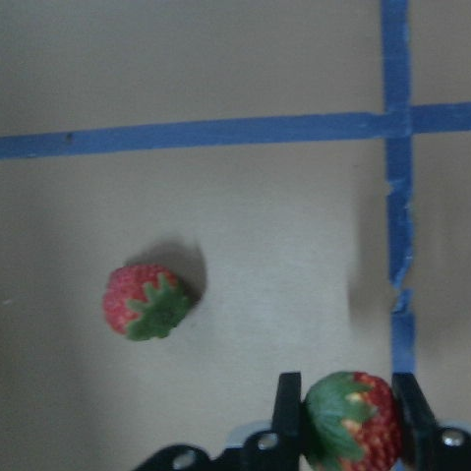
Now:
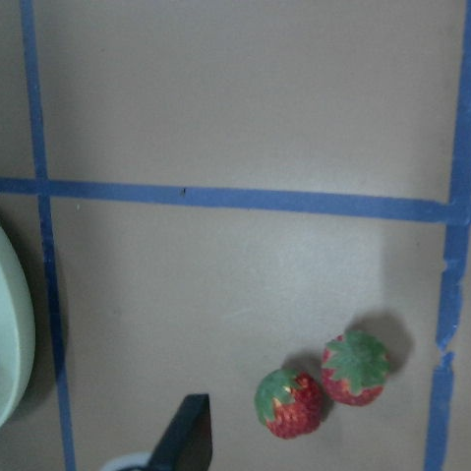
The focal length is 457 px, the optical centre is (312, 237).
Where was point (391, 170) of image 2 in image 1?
[315, 81]
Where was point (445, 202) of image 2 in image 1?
[380, 111]
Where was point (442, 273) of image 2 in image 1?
[387, 197]
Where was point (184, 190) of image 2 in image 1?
[69, 135]
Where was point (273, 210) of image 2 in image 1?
[180, 148]
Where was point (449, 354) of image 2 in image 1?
[406, 292]
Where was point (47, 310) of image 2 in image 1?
out of view
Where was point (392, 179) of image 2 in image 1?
[317, 91]
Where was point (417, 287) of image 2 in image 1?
[359, 219]
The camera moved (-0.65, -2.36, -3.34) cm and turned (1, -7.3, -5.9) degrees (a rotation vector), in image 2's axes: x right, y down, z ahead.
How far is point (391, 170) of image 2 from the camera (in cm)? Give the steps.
In image 1: (315, 81)
Lens distortion: small
Corrected for the turn = (315, 81) rotated by (-1, 7.3, 5.9) degrees = (389, 92)
Disparity in y = 92 - 170 = -78 px
Pixels from centre = 92 - 237 = -145 px
Depth = (focal length * move down - pixels from centre * move ahead) / disparity = (457 * (-2.36) - (-145) * (-3.34)) / (-78) = (-1078.52 - 484.3) / (-78) = -1562.82 / (-78) = 20.0 cm
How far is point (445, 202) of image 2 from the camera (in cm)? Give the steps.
In image 1: (380, 111)
Lens distortion: small
Corrected for the turn = (380, 111) rotated by (-1, 7.3, 5.9) degrees = (453, 127)
Disparity in y = 127 - 202 = -75 px
Pixels from centre = 127 - 237 = -110 px
Depth = (focal length * move down - pixels from centre * move ahead) / disparity = (457 * (-2.36) - (-110) * (-3.34)) / (-75) = (-1078.52 - 367.4) / (-75) = -1445.92 / (-75) = 19.3 cm
